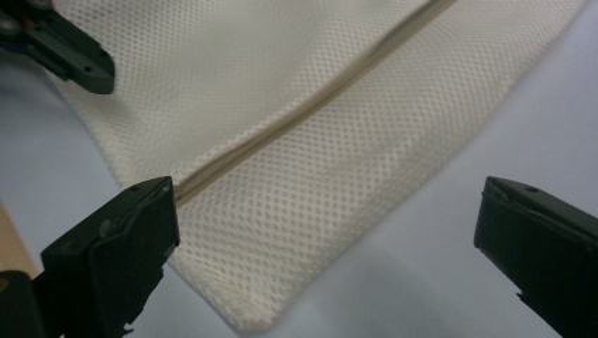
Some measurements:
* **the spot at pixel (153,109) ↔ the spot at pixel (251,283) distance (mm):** 123
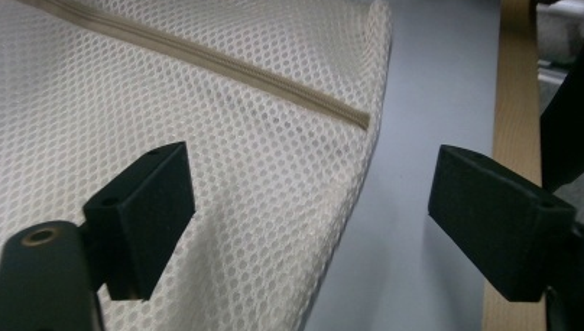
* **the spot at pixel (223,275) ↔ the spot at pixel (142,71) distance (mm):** 99
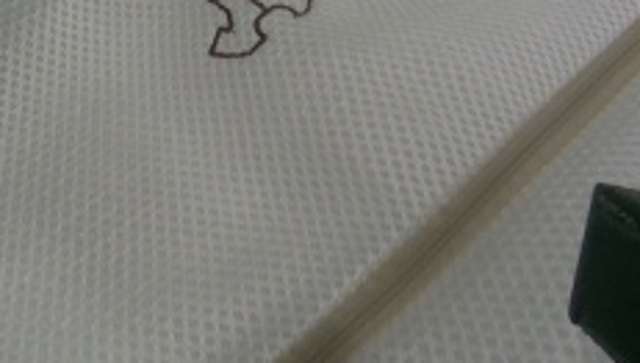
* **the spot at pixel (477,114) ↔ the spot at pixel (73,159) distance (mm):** 126
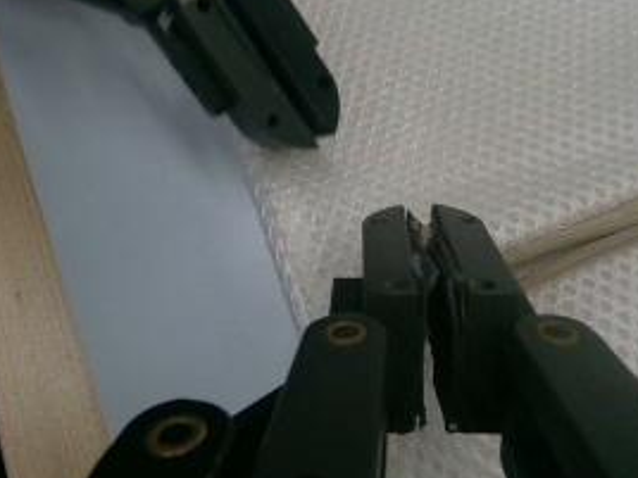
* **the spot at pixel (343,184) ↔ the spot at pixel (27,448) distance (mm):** 106
